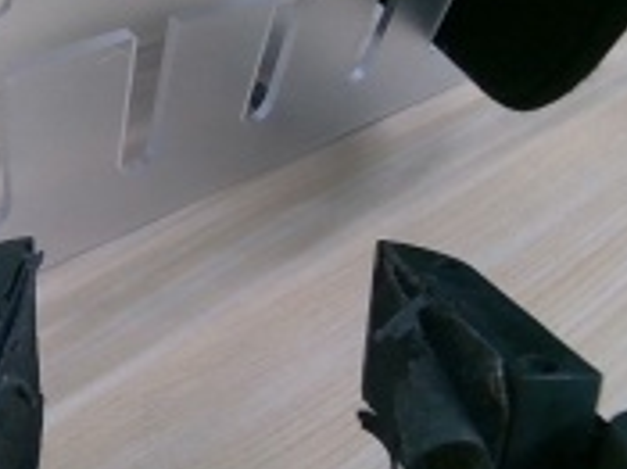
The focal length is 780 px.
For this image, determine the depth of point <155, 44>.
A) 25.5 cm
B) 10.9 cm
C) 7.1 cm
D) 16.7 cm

A)

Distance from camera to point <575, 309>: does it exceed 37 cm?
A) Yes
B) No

B)

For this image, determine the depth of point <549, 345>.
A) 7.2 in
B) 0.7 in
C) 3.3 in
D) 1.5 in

C)

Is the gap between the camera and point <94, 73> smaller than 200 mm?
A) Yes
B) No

A)

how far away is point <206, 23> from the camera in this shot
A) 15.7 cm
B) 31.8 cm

A)

